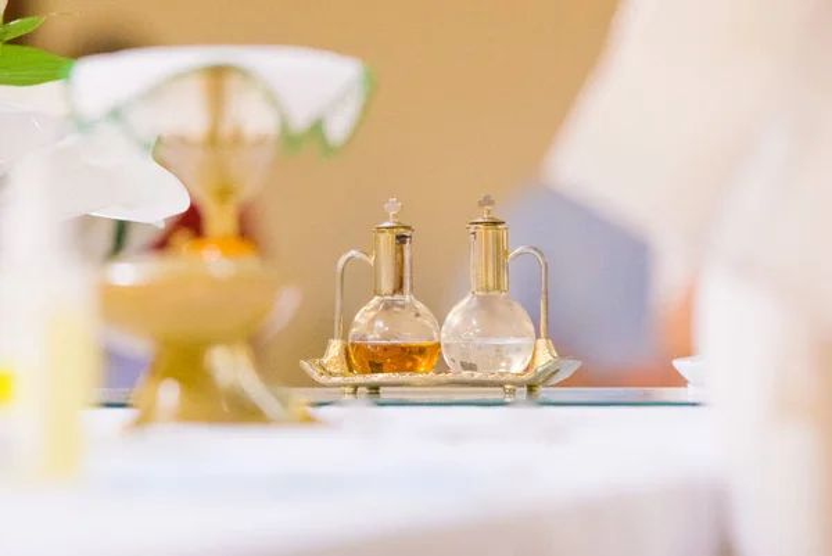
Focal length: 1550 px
Find the depth of the gold metal neck of cruet at (393, 254). Use cm.
119.0 cm
Guess how far the glass cruet with amber liquid at (390, 308) is from the lens. Use cm.
119.4 cm
The cruet handle at (542, 283) is how far from the camera, in cm?
133.0 cm
